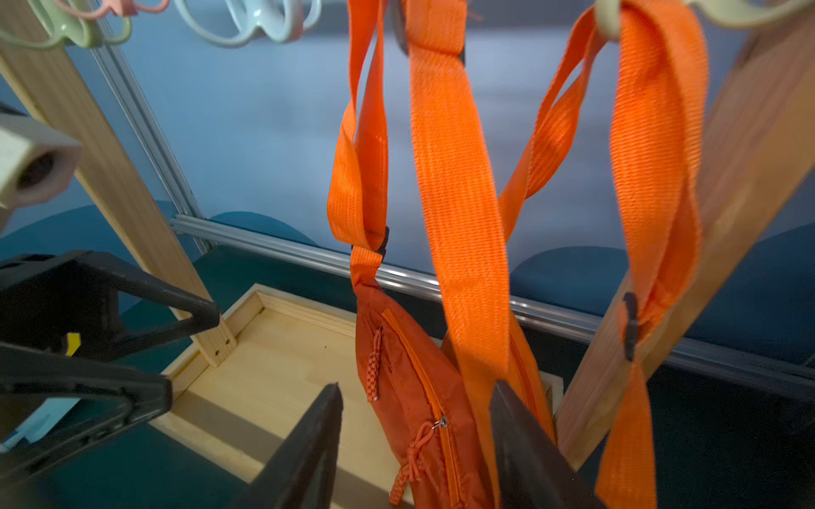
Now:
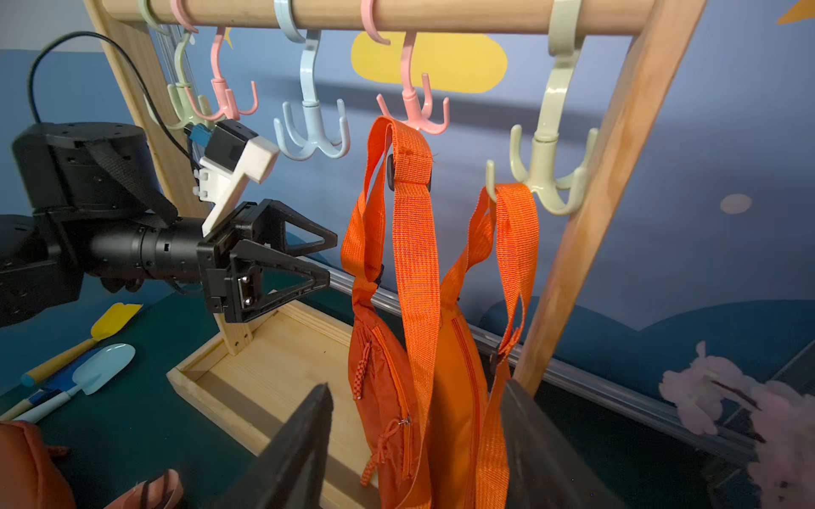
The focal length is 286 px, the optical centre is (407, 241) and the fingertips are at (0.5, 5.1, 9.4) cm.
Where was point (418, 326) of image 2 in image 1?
[469, 297]
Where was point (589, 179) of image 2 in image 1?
out of view
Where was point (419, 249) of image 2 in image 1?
[461, 169]
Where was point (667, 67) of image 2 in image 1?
out of view
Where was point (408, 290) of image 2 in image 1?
[446, 241]
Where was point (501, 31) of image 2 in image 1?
out of view
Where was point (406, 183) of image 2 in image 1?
[425, 49]
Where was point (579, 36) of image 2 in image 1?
out of view
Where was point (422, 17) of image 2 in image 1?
out of view
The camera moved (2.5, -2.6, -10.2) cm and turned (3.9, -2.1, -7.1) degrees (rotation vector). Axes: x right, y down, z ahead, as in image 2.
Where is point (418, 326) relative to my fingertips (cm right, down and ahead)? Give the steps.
Match in image 1: (469, 297)
Lens distortion: small
With the camera's turn undone = (469, 297) rotated by (-3.9, 2.1, 7.1) degrees = (472, 326)
Disparity in x = 472 − 418 = 54 px
Pixels from centre = 472 − 407 = 65 px
Depth = (focal length × move right − pixels from centre × move ahead) / disparity = (286 × 2.5 − 65 × (-10.2)) / 54 = (715 − (-663)) / 54 = 1378 / 54 = 25.5 cm
Right of the camera ≈ 1.1 cm
Down from the camera ≈ 7.1 cm
Offset = (right, down, depth) − fingertips = (1.1, 7.1, 25.5) − (0.5, 5.1, 9.4) = (0.6, 2.0, 16.1) cm
Between the fingers? no
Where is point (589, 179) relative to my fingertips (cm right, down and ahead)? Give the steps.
Match in image 1: out of view, so can't triangulate
Estimated depth ≈ 18.2 cm
Right of the camera ≈ 11.7 cm
Down from the camera ≈ -3.7 cm
Offset = (right, down, depth) − fingertips = (11.7, -3.7, 18.2) − (0.5, 5.1, 9.4) = (11.2, -8.8, 8.8) cm
Between the fingers? no
